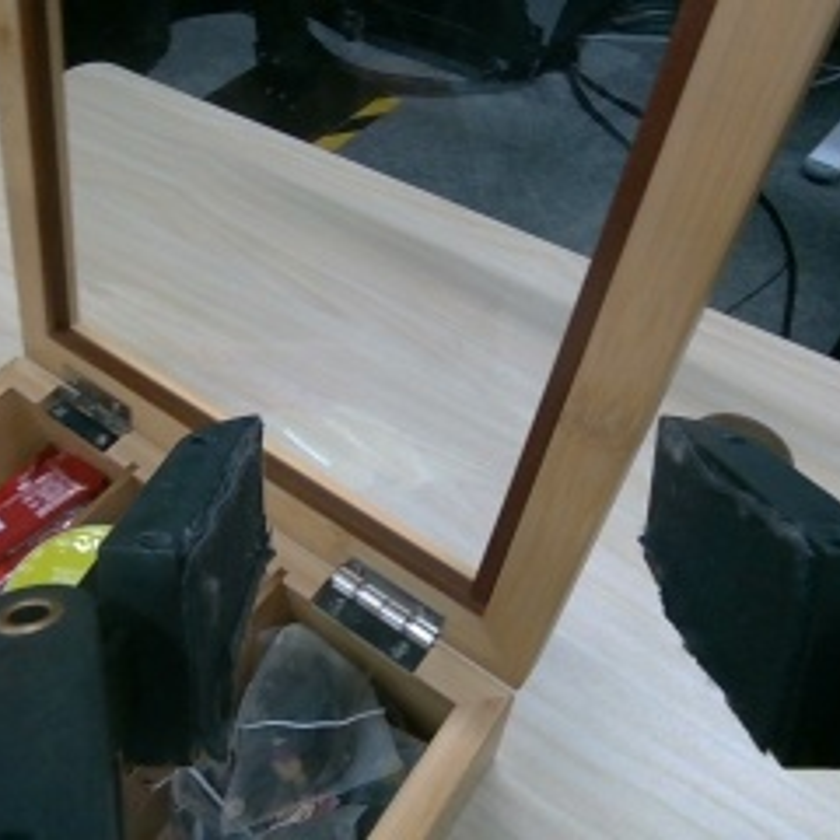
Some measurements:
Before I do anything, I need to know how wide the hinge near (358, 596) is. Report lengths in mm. 17 millimetres.
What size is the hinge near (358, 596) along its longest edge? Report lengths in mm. 37 millimetres.
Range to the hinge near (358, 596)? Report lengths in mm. 236 millimetres.
